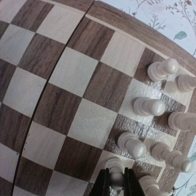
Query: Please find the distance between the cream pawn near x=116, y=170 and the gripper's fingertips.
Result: around 0.6 cm
